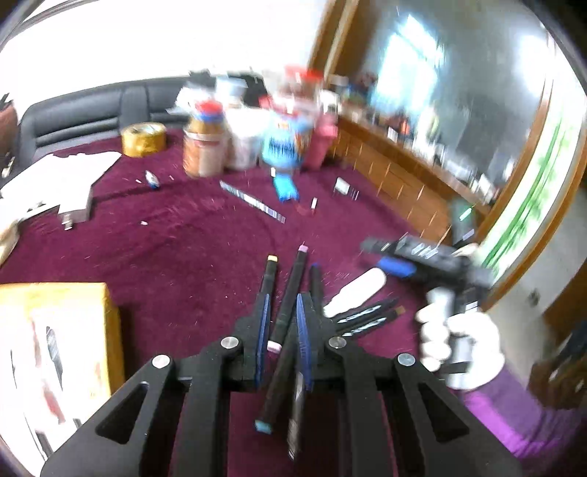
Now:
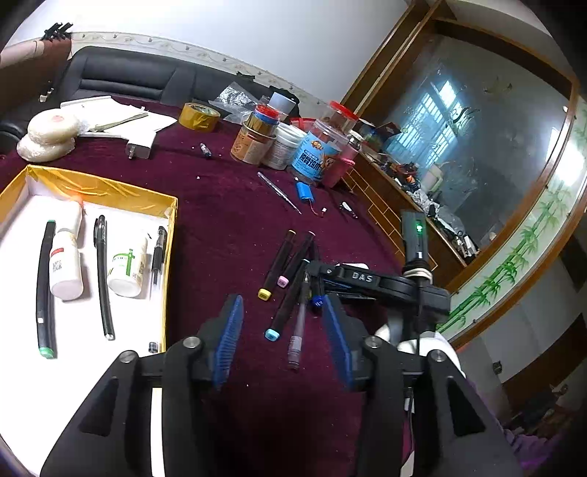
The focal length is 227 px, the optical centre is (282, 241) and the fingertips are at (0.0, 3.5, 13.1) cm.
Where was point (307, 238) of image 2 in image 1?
[297, 261]
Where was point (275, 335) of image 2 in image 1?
[268, 433]
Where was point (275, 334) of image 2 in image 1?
[267, 431]
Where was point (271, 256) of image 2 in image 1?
[251, 309]
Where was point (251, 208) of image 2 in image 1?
[217, 240]
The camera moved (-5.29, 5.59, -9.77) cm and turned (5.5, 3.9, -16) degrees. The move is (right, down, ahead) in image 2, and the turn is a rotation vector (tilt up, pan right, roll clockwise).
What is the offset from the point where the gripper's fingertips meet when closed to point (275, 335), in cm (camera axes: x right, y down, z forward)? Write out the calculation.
Same point in image 1: (268, 433)
Lens distortion: too large to triangulate
Estimated depth ≈ 22.0 cm
Right of the camera ≈ -0.7 cm
Down from the camera ≈ 9.7 cm
Offset = (right, down, depth) - fingertips = (-0.7, 9.7, 22.0) - (0.0, 3.5, 13.1) = (-0.7, 6.2, 8.9) cm
Between the fingers? no
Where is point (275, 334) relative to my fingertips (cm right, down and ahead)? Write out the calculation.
Same point in image 1: (267, 431)
Lens distortion: too large to triangulate
Estimated depth ≈ 22.0 cm
Right of the camera ≈ -0.7 cm
Down from the camera ≈ 9.6 cm
Offset = (right, down, depth) - fingertips = (-0.7, 9.6, 22.0) - (0.0, 3.5, 13.1) = (-0.7, 6.1, 8.9) cm
Between the fingers? no
